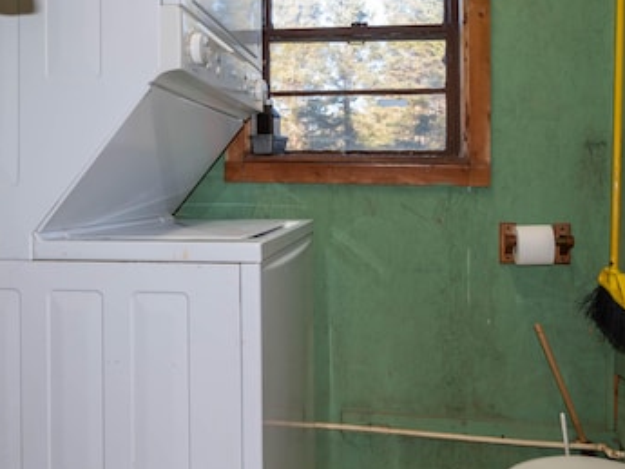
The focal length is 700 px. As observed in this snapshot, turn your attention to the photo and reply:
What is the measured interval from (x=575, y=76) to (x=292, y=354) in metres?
1.30

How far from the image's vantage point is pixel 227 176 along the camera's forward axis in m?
2.37

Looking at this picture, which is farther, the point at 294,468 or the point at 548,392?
the point at 548,392

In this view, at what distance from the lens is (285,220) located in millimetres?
2313

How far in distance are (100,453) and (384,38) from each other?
1692 millimetres

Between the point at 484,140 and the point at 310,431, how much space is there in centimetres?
106

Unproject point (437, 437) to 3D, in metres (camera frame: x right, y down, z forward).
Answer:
(0.40, 0.67, 2.35)

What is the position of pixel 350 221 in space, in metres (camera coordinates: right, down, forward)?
(0.12, -0.04, 2.36)

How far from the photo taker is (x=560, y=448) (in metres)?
2.34

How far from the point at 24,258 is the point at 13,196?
13 centimetres

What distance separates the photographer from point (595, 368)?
7.75 ft

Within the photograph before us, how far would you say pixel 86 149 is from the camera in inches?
52.7

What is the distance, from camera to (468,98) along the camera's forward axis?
7.73ft

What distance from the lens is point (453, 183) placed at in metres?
2.34

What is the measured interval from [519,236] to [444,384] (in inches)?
21.0

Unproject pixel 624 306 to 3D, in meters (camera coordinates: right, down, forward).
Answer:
(0.87, 0.21, 2.13)

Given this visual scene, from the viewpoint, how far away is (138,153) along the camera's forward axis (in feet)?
5.11

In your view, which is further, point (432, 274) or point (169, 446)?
point (432, 274)

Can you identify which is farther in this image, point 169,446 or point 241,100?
point 241,100

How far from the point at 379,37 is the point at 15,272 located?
1.55 meters

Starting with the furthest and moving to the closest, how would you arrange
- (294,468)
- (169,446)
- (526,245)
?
(526,245)
(294,468)
(169,446)

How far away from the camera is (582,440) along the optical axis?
232 cm

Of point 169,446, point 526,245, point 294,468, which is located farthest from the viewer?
point 526,245
